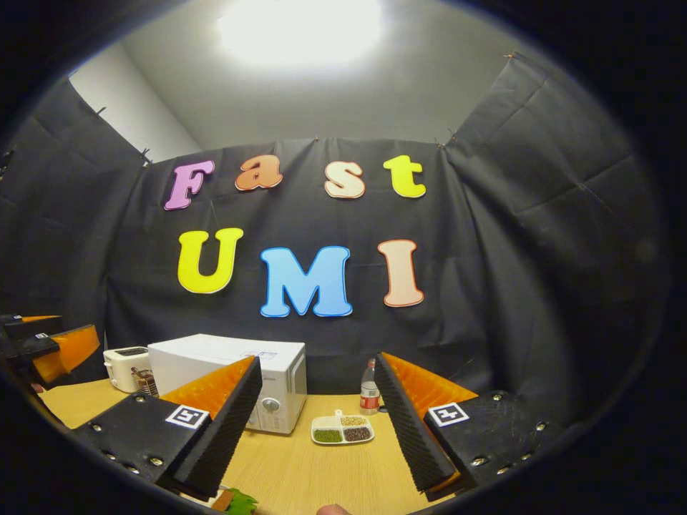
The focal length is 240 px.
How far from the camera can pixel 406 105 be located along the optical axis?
1756 millimetres

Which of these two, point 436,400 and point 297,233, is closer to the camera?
point 436,400

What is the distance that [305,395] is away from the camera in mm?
621

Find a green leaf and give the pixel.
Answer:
(242,503)

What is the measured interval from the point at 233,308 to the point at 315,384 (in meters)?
0.46

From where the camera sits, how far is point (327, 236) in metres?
0.91

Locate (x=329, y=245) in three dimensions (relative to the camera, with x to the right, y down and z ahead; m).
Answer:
(-0.054, -0.053, 0.895)

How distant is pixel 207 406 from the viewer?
6.8cm

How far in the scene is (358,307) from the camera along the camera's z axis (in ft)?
2.73

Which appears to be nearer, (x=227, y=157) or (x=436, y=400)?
(x=436, y=400)

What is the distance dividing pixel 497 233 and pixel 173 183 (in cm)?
153.7

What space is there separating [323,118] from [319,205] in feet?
5.83

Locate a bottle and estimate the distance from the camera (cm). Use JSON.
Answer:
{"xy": [368, 395], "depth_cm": 54.9}

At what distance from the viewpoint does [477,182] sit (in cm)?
79.4

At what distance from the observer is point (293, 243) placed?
0.89 meters

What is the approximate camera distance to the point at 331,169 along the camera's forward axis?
3.280ft

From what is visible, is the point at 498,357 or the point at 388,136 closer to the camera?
the point at 498,357

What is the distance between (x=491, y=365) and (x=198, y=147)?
334.0 cm

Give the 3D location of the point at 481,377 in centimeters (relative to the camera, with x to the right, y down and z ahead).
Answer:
(56.2, 51.8, 65.7)

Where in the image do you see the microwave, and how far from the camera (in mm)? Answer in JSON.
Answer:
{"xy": [227, 357], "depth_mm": 464}

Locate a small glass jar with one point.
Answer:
[145, 384]

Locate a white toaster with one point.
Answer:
(123, 363)
